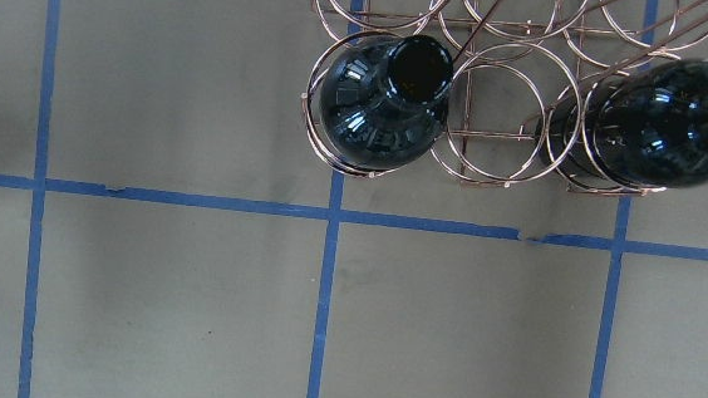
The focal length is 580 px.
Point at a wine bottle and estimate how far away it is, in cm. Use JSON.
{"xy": [386, 88], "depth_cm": 22.7}
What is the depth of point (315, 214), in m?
0.480
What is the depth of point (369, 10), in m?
0.465
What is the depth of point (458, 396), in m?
0.493
